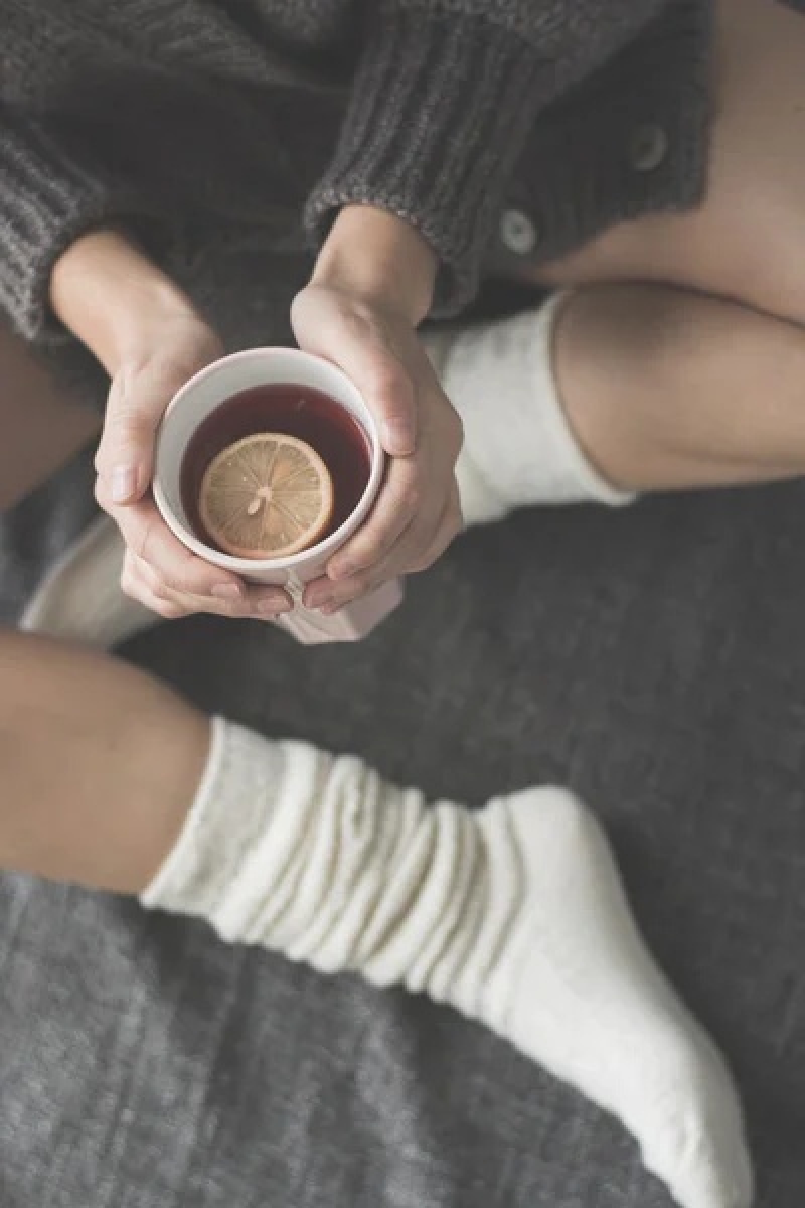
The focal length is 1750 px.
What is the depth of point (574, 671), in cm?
105.1
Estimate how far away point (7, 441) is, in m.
0.924
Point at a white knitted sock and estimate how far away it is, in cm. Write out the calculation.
Pixel: (514, 417)
Endpoints: (481, 325), (542, 502)
Apparent span = √((542 - 481)² + (502 - 325)²) = 187 px
Physical span ≈ 10.3 cm
Depth = focal length · physical span / apparent span = 1750 · 10.3 / 187 = 96.4 cm
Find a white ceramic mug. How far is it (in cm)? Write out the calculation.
Pixel: (316, 554)
Endpoints: (218, 361), (345, 641)
Apparent span = √((345 - 218)² + (641 - 361)²) = 307 px
Physical span ≈ 11.9 cm
Depth = focal length · physical span / apparent span = 1750 · 11.9 / 307 = 67.8 cm
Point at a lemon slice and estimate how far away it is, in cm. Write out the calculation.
Pixel: (266, 496)
Endpoints: (200, 514), (331, 480)
Apparent span = √((331 - 200)² + (514 - 480)²) = 135 px
Physical span ≈ 5.2 cm
Depth = focal length · physical span / apparent span = 1750 · 5.2 / 135 = 67.4 cm
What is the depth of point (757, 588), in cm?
104.7
